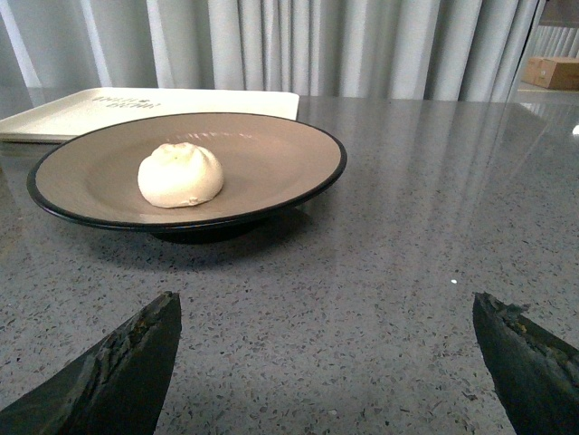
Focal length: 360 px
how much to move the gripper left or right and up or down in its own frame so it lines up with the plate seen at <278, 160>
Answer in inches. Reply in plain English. To center the plate seen at <278, 160> on the tool axis, the gripper moves 0.7 inches left and 1.7 inches down.
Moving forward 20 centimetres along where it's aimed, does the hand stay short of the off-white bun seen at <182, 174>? no
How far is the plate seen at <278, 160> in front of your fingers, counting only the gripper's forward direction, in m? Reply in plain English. In the gripper's forward direction, the gap from the tips to the plate seen at <278, 160> measures 0.224 metres.
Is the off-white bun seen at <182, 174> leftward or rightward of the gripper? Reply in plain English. For alignment with the off-white bun seen at <182, 174>, the direction of travel is left.
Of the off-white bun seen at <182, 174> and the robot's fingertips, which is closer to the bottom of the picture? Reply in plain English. The robot's fingertips are nearer the bottom of the picture than the off-white bun seen at <182, 174>.
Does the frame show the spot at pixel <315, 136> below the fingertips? No.
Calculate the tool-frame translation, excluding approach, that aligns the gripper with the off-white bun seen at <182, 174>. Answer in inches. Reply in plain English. The sideways and vertical offset from the gripper's axis to the off-white bun seen at <182, 174> is 3.1 inches left and 0.8 inches down.
